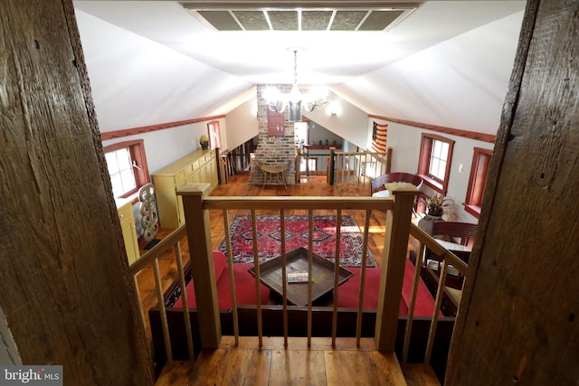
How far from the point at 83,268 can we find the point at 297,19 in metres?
1.89

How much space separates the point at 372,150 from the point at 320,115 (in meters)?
2.02

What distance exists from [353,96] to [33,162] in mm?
6990

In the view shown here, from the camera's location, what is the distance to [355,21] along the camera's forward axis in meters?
1.85

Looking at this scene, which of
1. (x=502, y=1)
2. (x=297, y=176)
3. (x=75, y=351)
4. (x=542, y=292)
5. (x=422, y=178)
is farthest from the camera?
(x=297, y=176)

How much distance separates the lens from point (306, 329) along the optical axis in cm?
199

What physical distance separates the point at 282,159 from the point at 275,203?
5.45 m

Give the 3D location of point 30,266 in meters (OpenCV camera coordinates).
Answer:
(-0.43, 0.12, 0.45)

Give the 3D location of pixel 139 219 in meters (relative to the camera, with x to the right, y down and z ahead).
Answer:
(-2.36, 0.41, 4.32)

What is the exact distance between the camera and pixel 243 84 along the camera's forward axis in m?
5.74

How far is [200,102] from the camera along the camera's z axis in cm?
522

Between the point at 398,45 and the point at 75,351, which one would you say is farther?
the point at 398,45

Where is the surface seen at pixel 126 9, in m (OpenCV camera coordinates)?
(-0.96, -1.08, 1.60)

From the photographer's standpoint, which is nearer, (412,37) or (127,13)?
(127,13)

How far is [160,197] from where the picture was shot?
4.70m

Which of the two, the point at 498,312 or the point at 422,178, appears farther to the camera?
the point at 422,178

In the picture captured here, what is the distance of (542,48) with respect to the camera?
1.56 ft

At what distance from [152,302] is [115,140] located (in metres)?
2.26

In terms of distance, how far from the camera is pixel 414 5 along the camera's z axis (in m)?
1.57

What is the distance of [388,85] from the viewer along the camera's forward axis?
163 inches

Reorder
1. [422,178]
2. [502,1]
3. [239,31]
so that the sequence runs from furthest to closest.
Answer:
[422,178] > [239,31] > [502,1]

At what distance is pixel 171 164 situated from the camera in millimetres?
5297

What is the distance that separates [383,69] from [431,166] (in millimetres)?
2325
